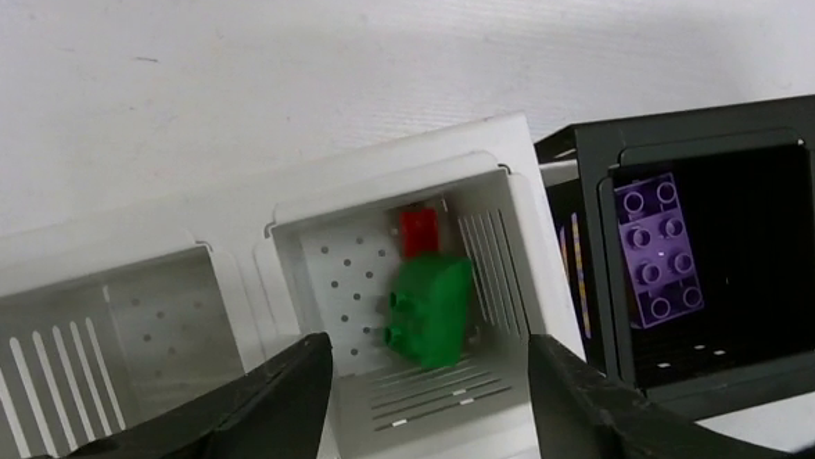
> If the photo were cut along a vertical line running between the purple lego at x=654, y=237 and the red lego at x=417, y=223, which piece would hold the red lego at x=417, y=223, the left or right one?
Left
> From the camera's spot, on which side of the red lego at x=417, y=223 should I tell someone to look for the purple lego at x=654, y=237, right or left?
Right
